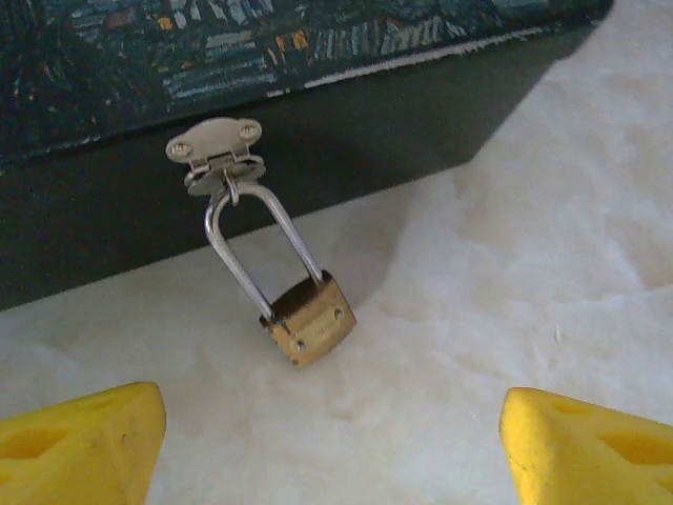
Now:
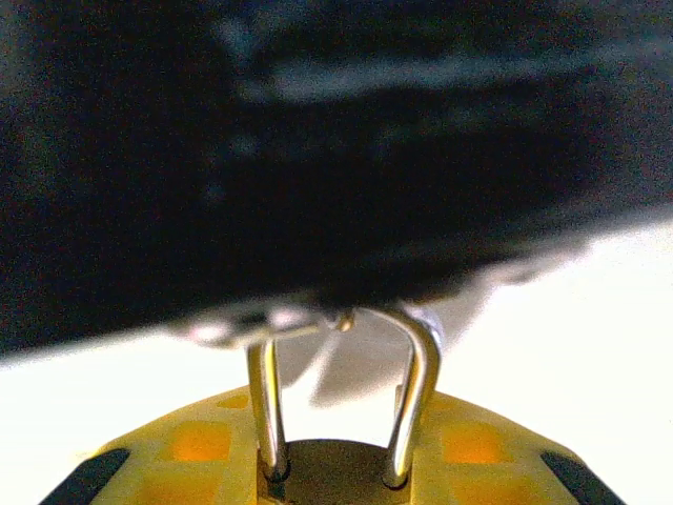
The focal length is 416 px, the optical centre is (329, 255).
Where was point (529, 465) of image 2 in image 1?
on the gripper
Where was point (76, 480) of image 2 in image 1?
on the gripper
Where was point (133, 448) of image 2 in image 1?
on the gripper
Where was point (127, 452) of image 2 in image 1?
on the gripper
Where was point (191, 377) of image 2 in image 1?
out of view
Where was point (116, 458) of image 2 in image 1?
on the gripper
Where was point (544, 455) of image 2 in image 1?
on the gripper
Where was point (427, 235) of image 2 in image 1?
out of view
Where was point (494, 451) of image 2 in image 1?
on the gripper
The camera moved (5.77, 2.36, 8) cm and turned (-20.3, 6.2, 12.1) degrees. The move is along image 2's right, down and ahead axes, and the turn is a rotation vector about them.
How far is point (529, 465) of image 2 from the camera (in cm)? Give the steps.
In image 1: it moves with the camera, so can't triangulate
Depth by eye ≈ 6.0 cm
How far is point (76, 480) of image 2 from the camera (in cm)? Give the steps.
In image 1: it moves with the camera, so can't triangulate
Depth by eye ≈ 5.7 cm
